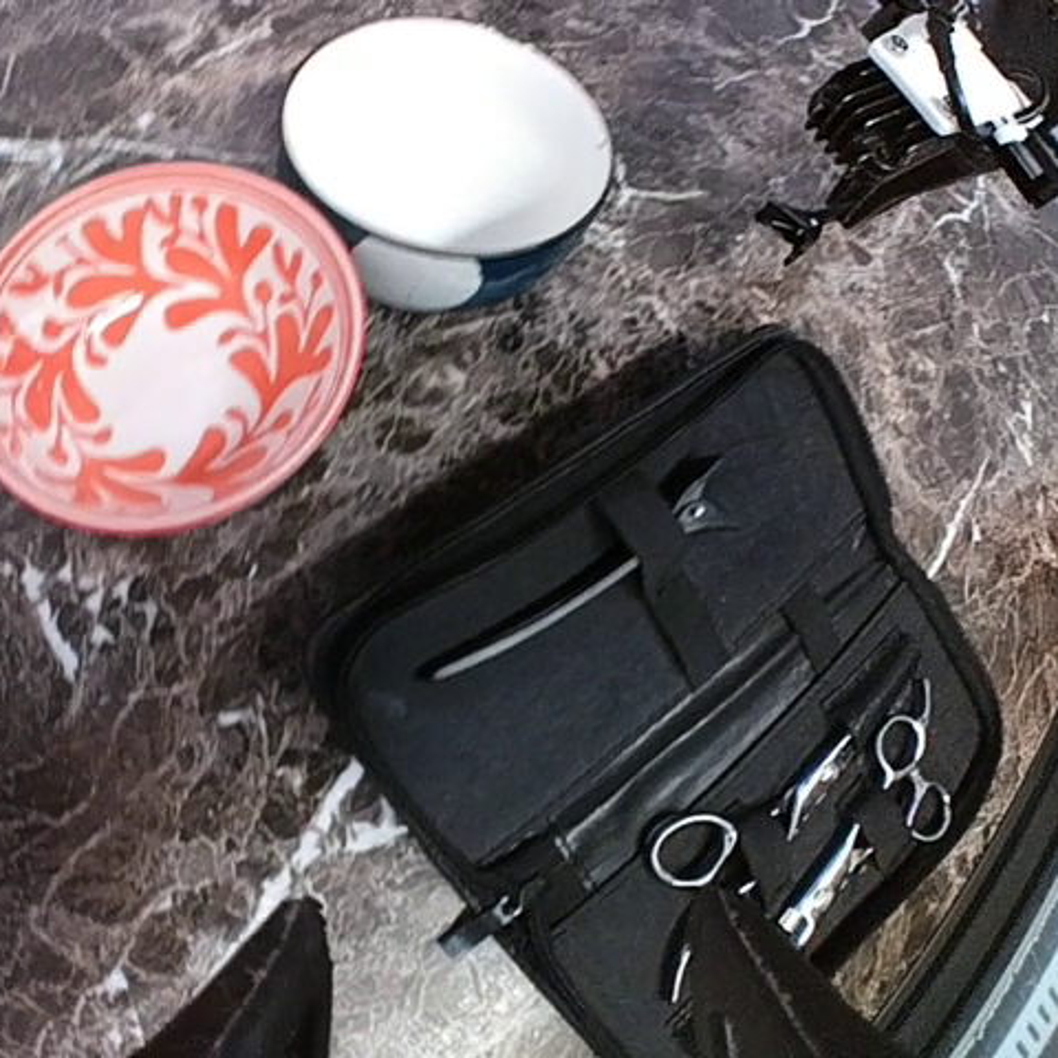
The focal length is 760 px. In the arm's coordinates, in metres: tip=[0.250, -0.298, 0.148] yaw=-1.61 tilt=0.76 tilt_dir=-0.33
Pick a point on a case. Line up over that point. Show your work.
Case: at (536, 686)
Spot straight below the gripper: (393, 839)
Offset right in the image ≈ 0.040 m
Offset up in the image ≈ 0.047 m
Image right, in the arm's axes = (cos(yaw), sin(yaw)) = (cos(-1.61), sin(-1.61)) = (-0.039, -0.999)
Image up, in the arm's axes = (-sin(yaw), cos(yaw)) = (0.999, -0.039)
Move = offset right × image right + offset up × image up = 0.040 × (-0.039, -0.999) + 0.047 × (0.999, -0.039) = (0.045, -0.042) m
Target = tip + move = (0.250, -0.298) + (0.045, -0.042) = (0.295, -0.340) m
Distance to move = √(0.045² + (-0.042)²) = 0.062 m
Already lined up (within 0.02 m)? 0.062 ≥ 0.02, so no
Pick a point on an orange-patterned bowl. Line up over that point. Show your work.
Orange-patterned bowl: at (164, 340)
Spot straight below the gripper: (393, 839)
Offset right in the image ≈ -0.082 m
Offset up in the image ≈ 0.152 m
Image right, in the arm's axes = (cos(yaw), sin(yaw)) = (cos(-1.61), sin(-1.61)) = (-0.039, -0.999)
Image up, in the arm's axes = (-sin(yaw), cos(yaw)) = (0.999, -0.039)
Move = offset right × image right + offset up × image up = -0.082 × (-0.039, -0.999) + 0.152 × (0.999, -0.039) = (0.155, 0.076) m
Target = tip + move = (0.250, -0.298) + (0.155, 0.076) = (0.405, -0.222) m
Distance to move = √(0.155² + 0.076²) = 0.173 m
Already lined up (within 0.02 m)? 0.173 ≥ 0.02, so no
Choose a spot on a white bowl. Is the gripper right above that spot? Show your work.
White bowl: at (450, 133)
Spot straight below the gripper: (393, 839)
Offset right in the image ≈ 0.007 m
Offset up in the image ≈ 0.236 m
Image right, in the arm's axes = (cos(yaw), sin(yaw)) = (cos(-1.61), sin(-1.61)) = (-0.039, -0.999)
Image up, in the arm's axes = (-sin(yaw), cos(yaw)) = (0.999, -0.039)
Move = offset right × image right + offset up × image up = 0.007 × (-0.039, -0.999) + 0.236 × (0.999, -0.039) = (0.235, -0.016) m
Target = tip + move = (0.250, -0.298) + (0.235, -0.016) = (0.485, -0.314) m
Distance to move = √(0.235² + (-0.016)²) = 0.236 m
Lined up (within 0.02 m)? 0.236 ≥ 0.02, so no
